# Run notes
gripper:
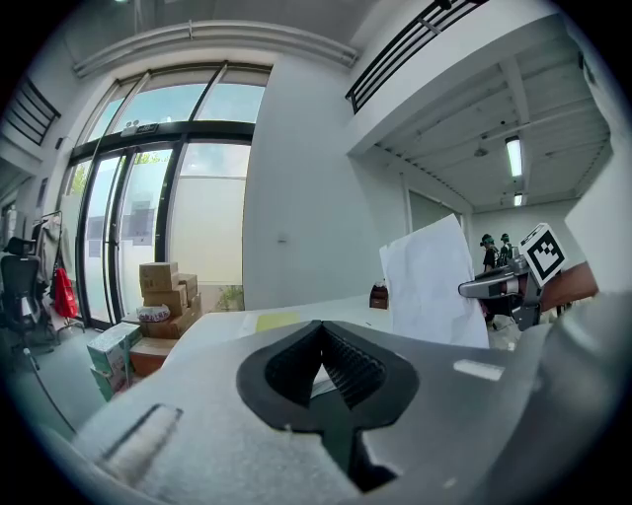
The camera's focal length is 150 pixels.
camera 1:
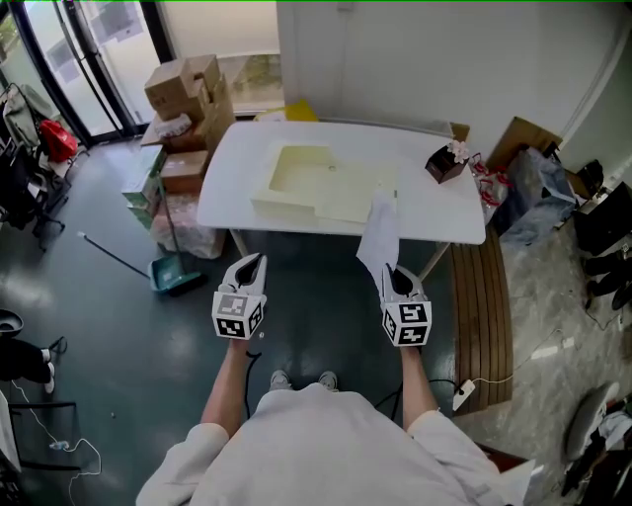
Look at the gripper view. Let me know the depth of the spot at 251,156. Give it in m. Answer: 1.30
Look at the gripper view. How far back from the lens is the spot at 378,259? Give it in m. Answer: 1.87
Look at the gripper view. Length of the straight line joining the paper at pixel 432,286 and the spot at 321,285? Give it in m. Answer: 1.34
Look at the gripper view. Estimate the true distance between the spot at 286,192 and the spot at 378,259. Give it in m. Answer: 1.40
